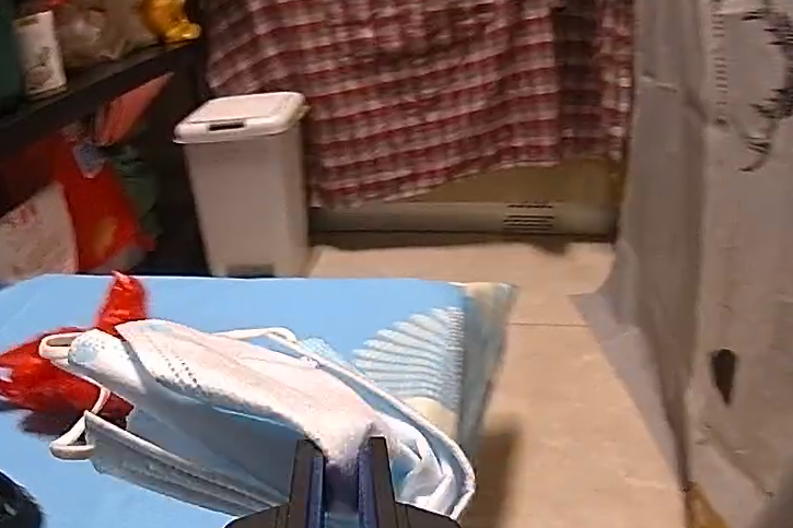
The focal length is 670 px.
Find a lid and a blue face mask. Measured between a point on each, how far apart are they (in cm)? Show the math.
Lid: pixel (232, 117), depth ≈ 108.9 cm
Blue face mask: pixel (214, 429), depth ≈ 13.9 cm
Difference in the image plane ≈ 36.6 cm
Depth difference = 108.9 - 13.9 = 95.0 cm
Distance = √(difference in the image plane² + depth difference²) = √(36.6² + 95.0²) = 101.8 cm
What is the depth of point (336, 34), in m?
1.18
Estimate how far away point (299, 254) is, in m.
1.27
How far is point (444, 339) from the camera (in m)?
0.51
